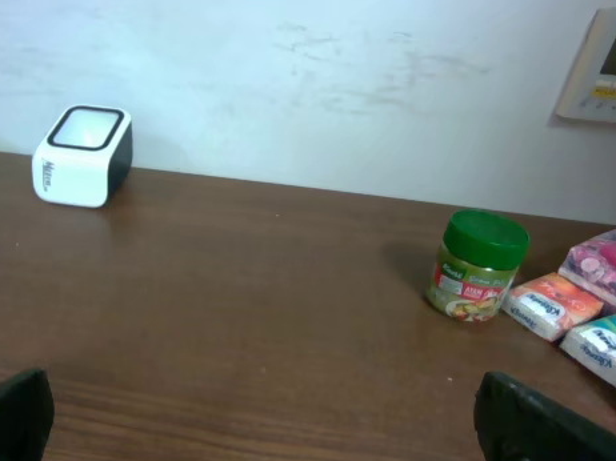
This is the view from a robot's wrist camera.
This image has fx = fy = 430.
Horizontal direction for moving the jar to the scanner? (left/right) left
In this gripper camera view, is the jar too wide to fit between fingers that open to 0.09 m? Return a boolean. false
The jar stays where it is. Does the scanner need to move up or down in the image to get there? down
